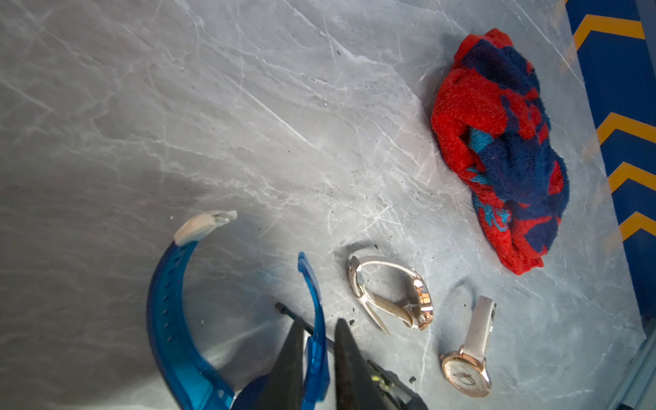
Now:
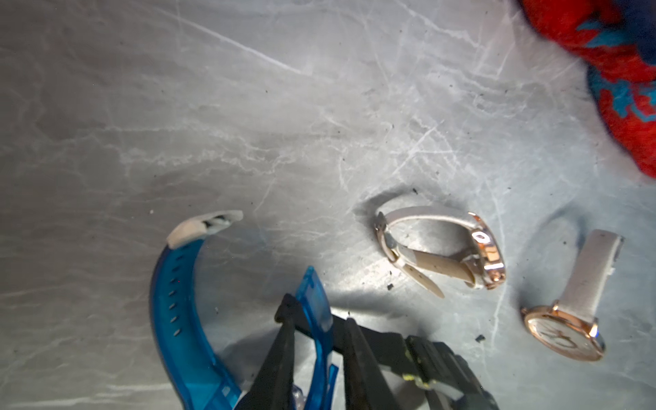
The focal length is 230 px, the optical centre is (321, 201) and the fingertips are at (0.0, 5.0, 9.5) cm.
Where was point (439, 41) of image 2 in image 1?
[397, 154]
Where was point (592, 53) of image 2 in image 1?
[474, 185]
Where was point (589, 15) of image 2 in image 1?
[472, 164]
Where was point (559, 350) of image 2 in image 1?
[464, 390]
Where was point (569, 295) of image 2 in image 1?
[469, 340]
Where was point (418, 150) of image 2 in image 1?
[380, 218]
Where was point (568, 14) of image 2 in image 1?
[462, 161]
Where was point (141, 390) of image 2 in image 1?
out of view
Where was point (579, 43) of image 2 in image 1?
[467, 178]
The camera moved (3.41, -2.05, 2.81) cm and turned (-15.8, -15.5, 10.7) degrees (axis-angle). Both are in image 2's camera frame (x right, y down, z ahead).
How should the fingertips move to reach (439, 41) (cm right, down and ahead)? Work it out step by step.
Same point in image 1: (397, 154)
Lens distortion: small
With the camera's turn undone = (397, 154) rotated by (15.8, 15.5, -10.7) degrees = (470, 44)
Parallax in x = 470 − 439 = 31 px
Pixels from centre = 470 − 321 = 149 px
Depth = (focal length × move right − pixels from centre × move ahead) / parallax = (230 × 3.41 − 149 × 2.81) / 31 = (784.3 − 418.69) / 31 = 365.61 / 31 = 11.8 cm
Right of the camera ≈ 6.1 cm
Down from the camera ≈ -7.7 cm
Offset = (right, down, depth) − fingertips = (6.1, -7.7, 11.8) − (0.0, 5.0, 9.5) = (6.1, -12.7, 2.3) cm
If I closed now, would that point be between the fingertips? no
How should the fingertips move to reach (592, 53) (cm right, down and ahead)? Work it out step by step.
Same point in image 1: (474, 185)
Lens distortion: small
With the camera's turn undone = (474, 185) rotated by (15.8, 15.5, -10.7) degrees = (594, 56)
Parallax in y = 56 − 53 = 3 px, too small to triangulate
Depth ≈ 11.9 cm
Right of the camera ≈ 14.1 cm
Down from the camera ≈ -7.2 cm
Offset = (right, down, depth) − fingertips = (14.1, -7.2, 11.9) − (0.0, 5.0, 9.5) = (14.1, -12.2, 2.4) cm
If I closed now, would that point be between the fingertips? no
